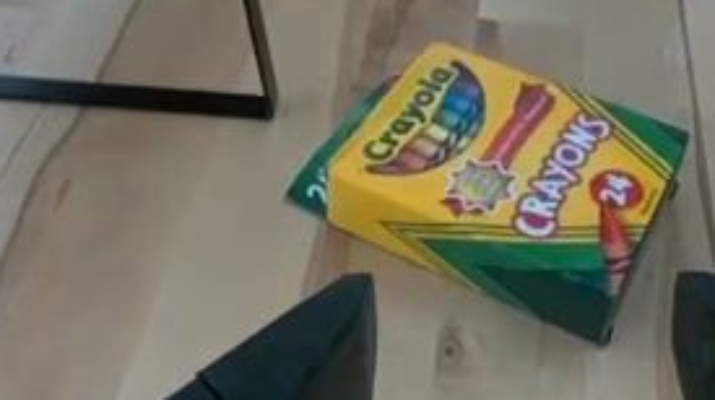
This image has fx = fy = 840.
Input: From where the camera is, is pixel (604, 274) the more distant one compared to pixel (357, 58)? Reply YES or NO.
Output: NO
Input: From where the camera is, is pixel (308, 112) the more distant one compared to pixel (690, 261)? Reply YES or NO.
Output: YES
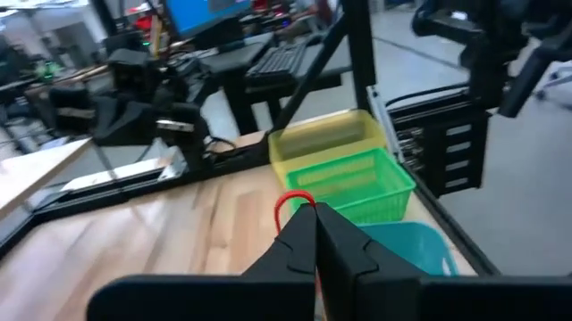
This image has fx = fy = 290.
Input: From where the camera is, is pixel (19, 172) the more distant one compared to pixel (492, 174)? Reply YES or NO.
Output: NO
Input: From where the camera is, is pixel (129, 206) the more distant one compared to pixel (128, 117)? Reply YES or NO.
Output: YES
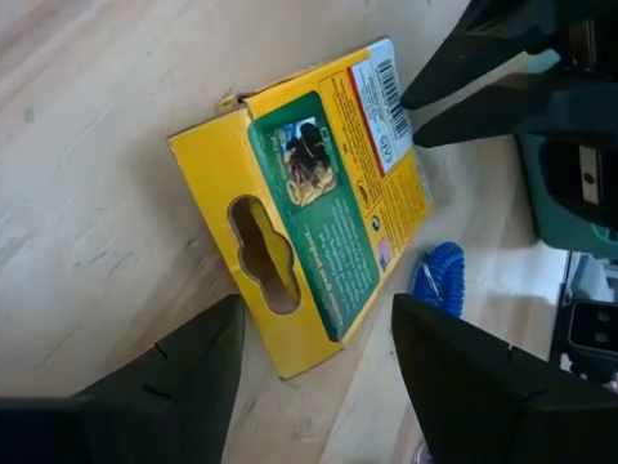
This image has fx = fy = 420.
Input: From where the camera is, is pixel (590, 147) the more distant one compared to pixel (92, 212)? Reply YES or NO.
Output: YES
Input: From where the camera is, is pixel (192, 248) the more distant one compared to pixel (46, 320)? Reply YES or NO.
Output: YES
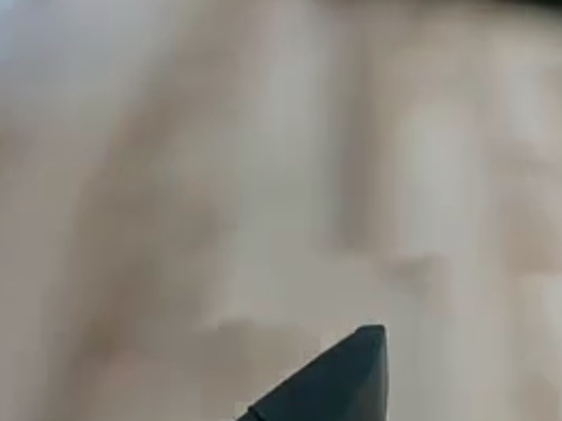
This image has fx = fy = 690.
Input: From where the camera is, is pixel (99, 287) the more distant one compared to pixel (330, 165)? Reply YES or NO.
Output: NO
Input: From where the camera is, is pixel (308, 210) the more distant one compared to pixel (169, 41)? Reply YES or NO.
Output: NO
